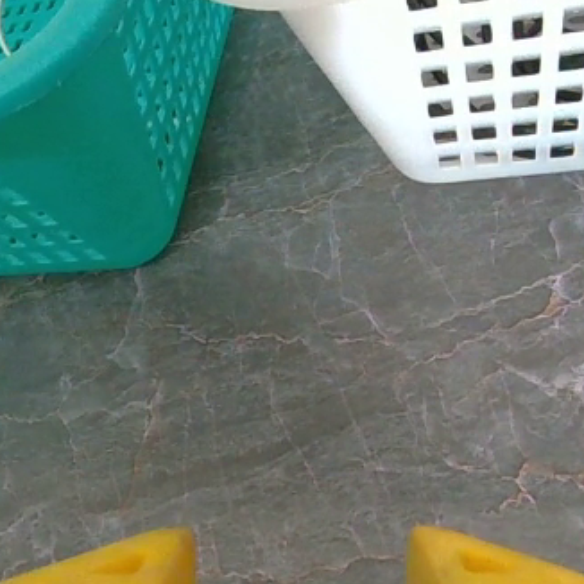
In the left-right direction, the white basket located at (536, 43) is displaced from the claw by 2 inches to the right.
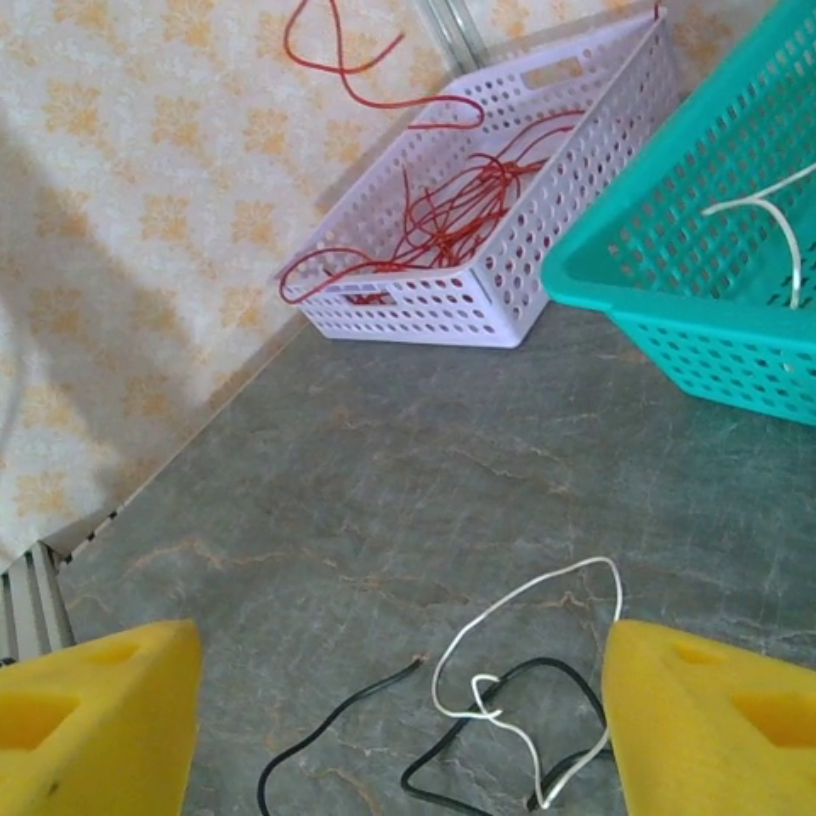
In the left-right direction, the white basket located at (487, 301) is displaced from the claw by 2 inches to the right.
